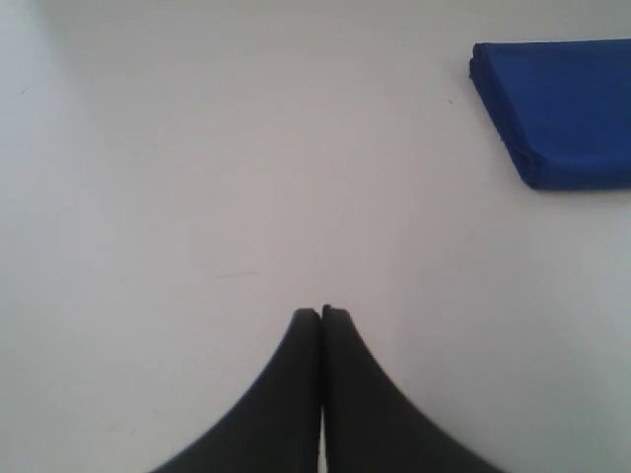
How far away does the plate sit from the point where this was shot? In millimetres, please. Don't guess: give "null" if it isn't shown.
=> null
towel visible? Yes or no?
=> yes
